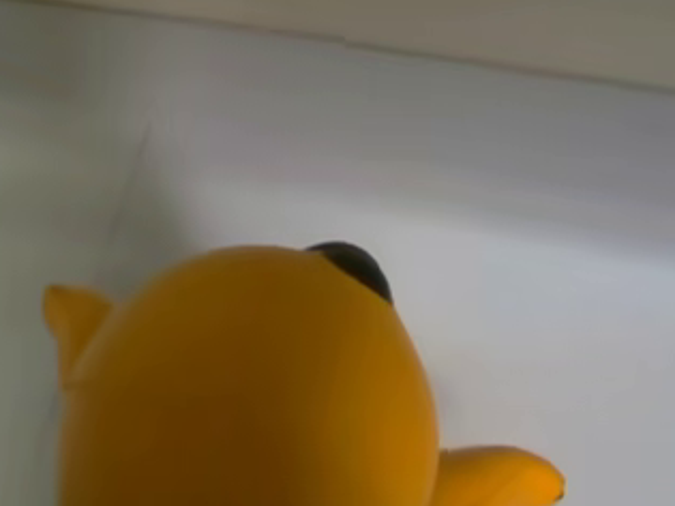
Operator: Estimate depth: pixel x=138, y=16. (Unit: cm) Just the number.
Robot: 24.6
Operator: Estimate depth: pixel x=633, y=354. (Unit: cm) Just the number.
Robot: 20.7
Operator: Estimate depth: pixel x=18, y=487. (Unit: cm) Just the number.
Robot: 17.1
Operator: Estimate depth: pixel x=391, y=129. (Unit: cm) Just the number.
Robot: 23.4
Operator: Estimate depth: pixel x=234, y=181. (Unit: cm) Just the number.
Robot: 22.0
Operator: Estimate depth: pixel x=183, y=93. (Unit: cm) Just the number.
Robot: 23.3
